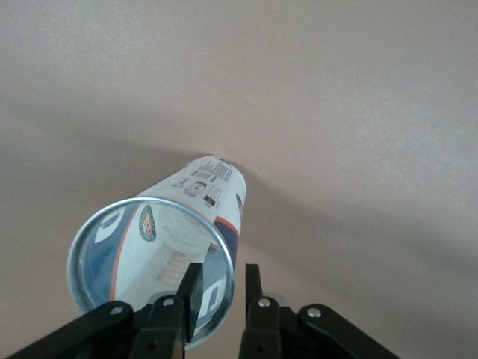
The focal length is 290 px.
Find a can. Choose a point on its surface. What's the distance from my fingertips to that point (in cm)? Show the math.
Where the fingertips would meet: pixel (223, 292), depth: about 16.4 cm
Can: pixel (133, 250), depth: about 18.1 cm
Forward = object depth - fingertip depth = 18.1 - 16.4 = 1.7 cm
Right of the fingertips: about -5.7 cm
Down from the fingertips: about -2.0 cm
Distance = sqrt(forward^2 + right^2 + down^2) = sqrt(1.7^2 + (-5.7)^2 + (-2.0)^2) = 6.3 cm
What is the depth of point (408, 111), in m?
0.305
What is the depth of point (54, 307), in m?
0.370
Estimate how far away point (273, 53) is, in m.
0.300
